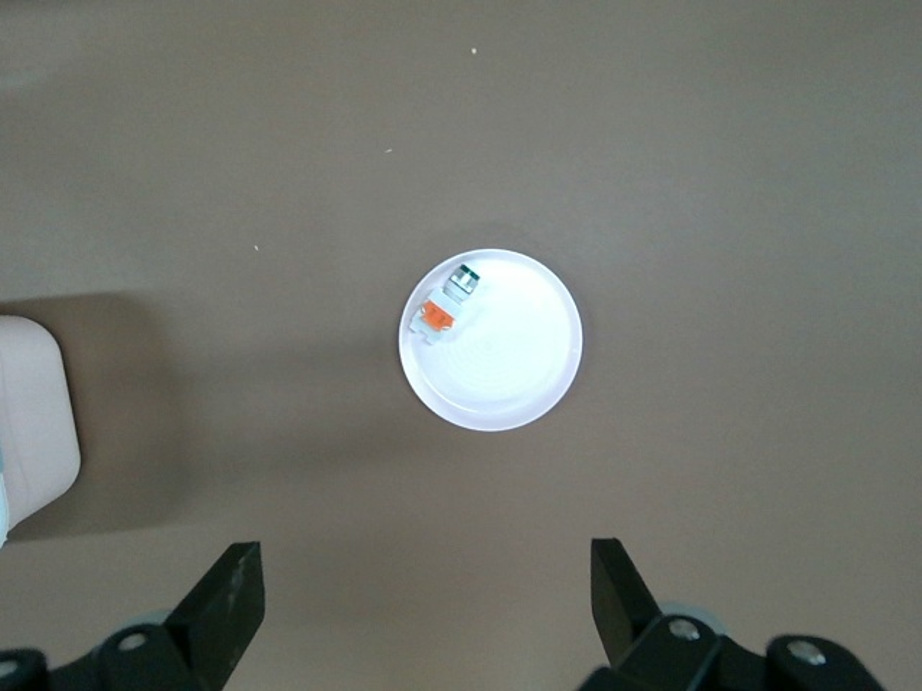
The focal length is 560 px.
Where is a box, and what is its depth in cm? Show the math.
Position in the image: (36, 418)
Endpoints: (40, 326), (40, 508)
Size in the image = 508 − 326 = 182 px
Actual size ≈ 18.0 cm
Distance = focal length × actual size / size in the image = 560 × 18.0 / 182 = 55.4 cm
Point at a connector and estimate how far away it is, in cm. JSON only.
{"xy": [437, 314], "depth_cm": 54.7}
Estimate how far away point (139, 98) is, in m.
0.555
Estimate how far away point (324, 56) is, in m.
0.550
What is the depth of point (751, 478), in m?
0.593
